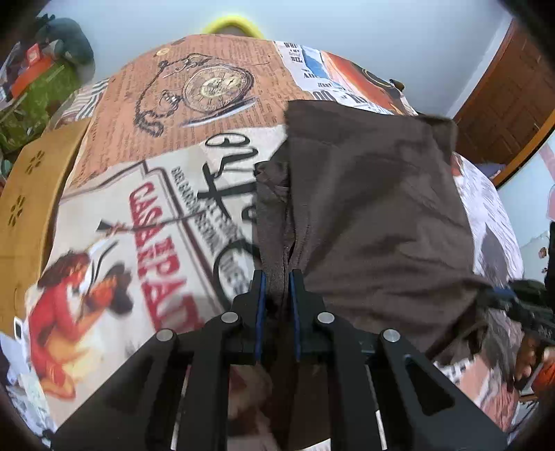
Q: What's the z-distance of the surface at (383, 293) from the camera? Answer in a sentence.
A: Measured from the camera, the surface at (383, 293) is 0.116 metres away.
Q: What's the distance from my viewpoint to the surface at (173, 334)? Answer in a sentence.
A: Looking through the camera, the surface at (173, 334) is about 0.062 metres away.
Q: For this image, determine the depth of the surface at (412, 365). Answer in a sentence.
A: As far as I can tell, the surface at (412, 365) is 0.045 metres from the camera.
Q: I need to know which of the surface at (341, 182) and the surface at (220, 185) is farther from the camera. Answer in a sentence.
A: Of the surface at (341, 182) and the surface at (220, 185), the more remote from the camera is the surface at (220, 185).
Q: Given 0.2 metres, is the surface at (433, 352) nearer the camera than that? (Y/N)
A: Y
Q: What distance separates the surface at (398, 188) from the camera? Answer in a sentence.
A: The surface at (398, 188) has a depth from the camera of 0.180 metres.
